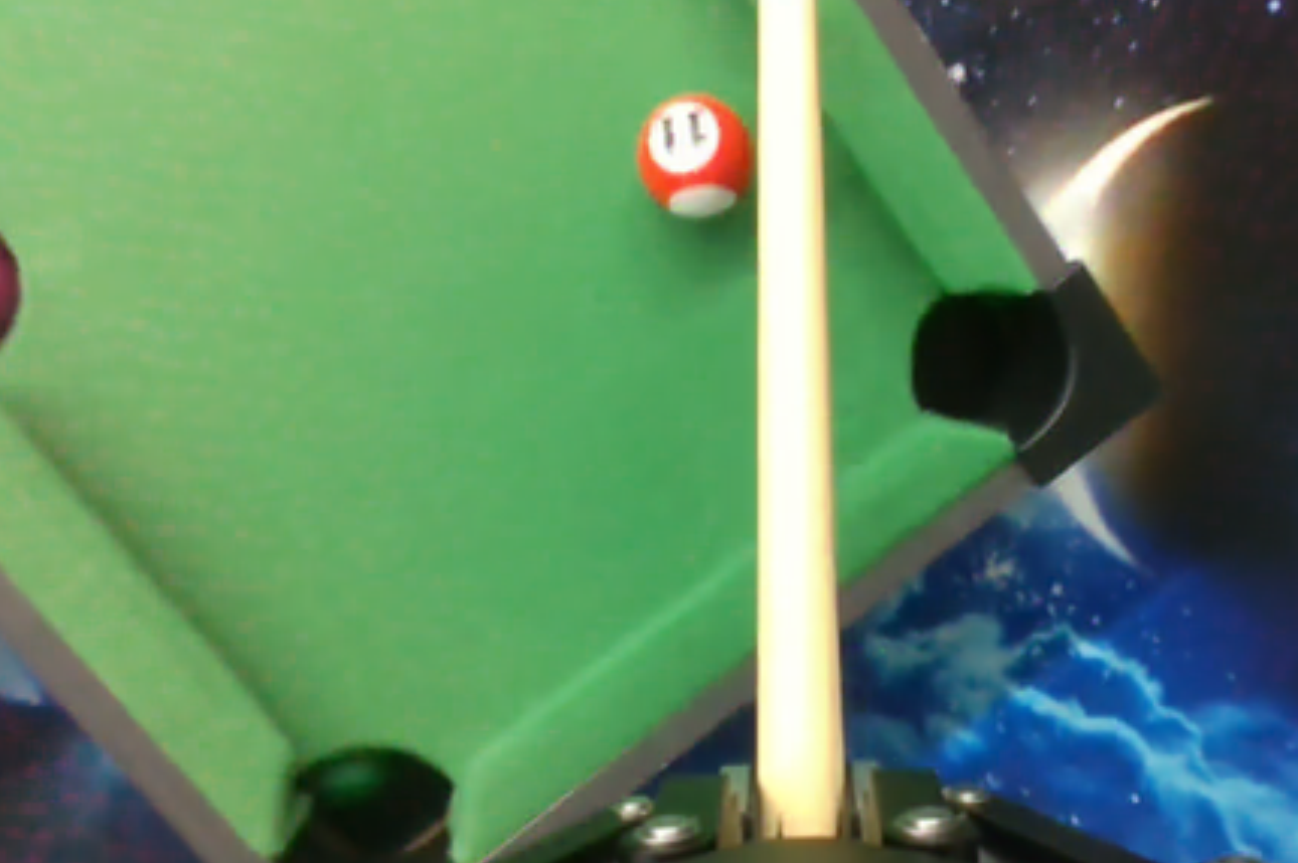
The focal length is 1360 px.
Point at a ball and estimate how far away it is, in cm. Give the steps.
Pixel: (698, 155)
Edge pixels: (694, 95), (694, 215)
Apparent size = 215 - 95 = 120 px
Physical size ≈ 2.5 cm
Distance from the camera = focal length × physical size / apparent size = 1360 × 2.5 / 120 = 28.3 cm
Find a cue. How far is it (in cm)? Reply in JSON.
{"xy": [798, 623], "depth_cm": 16.9}
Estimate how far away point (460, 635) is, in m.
0.305
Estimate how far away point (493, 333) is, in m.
0.300
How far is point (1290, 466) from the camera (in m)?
0.406
